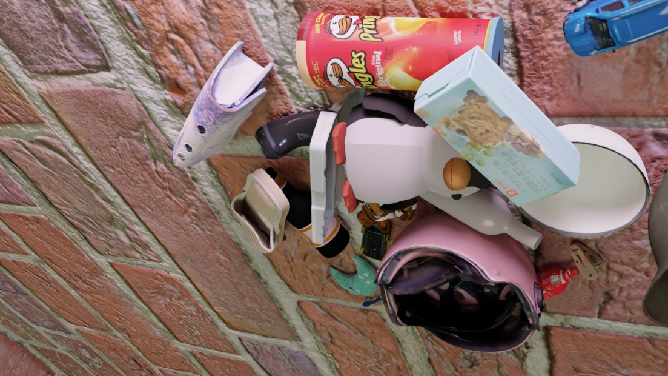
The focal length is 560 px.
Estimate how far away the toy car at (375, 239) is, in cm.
92.4
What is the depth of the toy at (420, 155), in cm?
67.3
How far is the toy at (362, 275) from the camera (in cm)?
103.5
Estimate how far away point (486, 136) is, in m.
0.536
